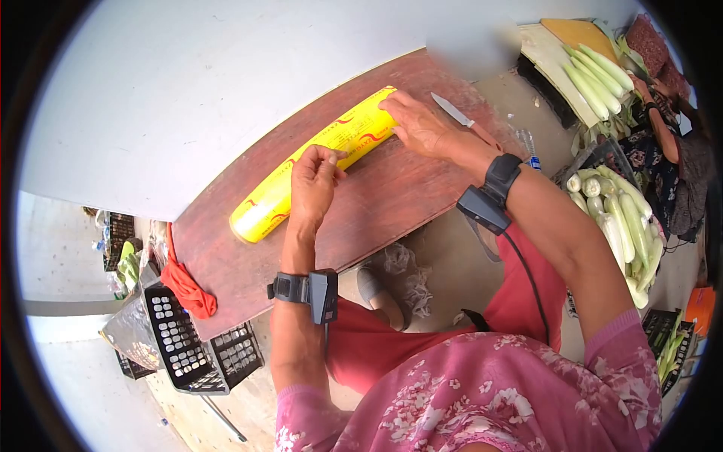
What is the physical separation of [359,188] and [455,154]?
223 mm

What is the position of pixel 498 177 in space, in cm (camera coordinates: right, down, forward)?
(14.5, -6.2, 22.6)

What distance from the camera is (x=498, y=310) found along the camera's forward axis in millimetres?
341

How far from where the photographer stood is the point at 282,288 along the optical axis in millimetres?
279

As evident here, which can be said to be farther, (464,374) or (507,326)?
(507,326)

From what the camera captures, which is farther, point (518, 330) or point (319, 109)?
point (319, 109)

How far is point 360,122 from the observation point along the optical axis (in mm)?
374

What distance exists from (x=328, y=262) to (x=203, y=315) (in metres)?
0.413

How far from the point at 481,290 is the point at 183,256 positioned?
3.068 feet

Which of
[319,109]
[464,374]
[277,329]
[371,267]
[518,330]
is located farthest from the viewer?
[371,267]

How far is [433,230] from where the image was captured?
695 mm

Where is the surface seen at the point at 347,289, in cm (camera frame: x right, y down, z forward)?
(-7.3, 18.3, 73.2)

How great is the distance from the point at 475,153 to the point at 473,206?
6.8cm

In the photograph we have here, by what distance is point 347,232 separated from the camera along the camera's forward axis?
1.463ft

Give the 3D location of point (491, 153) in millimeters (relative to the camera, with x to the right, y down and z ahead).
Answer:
(152, -99, 249)

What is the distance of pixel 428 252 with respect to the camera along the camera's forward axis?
27.35 inches

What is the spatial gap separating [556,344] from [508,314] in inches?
5.83

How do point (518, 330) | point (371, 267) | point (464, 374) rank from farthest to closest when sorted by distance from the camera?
point (371, 267)
point (518, 330)
point (464, 374)

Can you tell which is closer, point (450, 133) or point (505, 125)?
point (450, 133)

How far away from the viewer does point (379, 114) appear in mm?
380

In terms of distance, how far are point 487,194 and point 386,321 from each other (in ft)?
1.374

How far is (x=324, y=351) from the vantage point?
301 mm

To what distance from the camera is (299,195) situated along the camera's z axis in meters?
0.287
